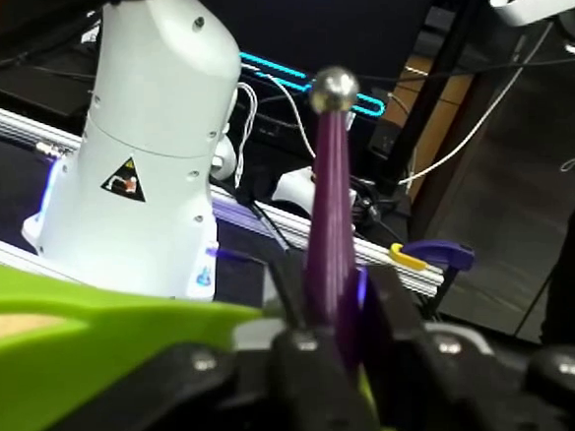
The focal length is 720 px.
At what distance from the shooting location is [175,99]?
53.3 centimetres

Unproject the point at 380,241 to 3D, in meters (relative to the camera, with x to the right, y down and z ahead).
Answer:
(0.113, 0.033, 0.912)

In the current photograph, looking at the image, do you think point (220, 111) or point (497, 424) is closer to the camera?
point (497, 424)

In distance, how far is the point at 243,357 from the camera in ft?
0.426

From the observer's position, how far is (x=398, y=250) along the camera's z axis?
806mm

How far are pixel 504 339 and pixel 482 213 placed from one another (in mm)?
459

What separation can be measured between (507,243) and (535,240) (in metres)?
0.091

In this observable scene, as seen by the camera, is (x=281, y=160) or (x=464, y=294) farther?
(x=464, y=294)

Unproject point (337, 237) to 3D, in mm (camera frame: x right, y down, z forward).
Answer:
(11, 5, 160)

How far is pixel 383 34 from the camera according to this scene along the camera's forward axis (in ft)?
3.428

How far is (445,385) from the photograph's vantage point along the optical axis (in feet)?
0.384

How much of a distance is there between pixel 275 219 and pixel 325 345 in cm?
66.8

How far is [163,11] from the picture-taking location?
1.684 feet

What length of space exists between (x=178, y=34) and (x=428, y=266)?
40.9 cm

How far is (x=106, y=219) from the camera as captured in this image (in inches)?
22.34

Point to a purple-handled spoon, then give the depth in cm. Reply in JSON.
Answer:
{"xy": [332, 206], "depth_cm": 15.9}

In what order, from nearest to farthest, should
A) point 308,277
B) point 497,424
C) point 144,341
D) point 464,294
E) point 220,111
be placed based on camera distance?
1. point 497,424
2. point 308,277
3. point 144,341
4. point 220,111
5. point 464,294

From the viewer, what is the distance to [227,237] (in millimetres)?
745
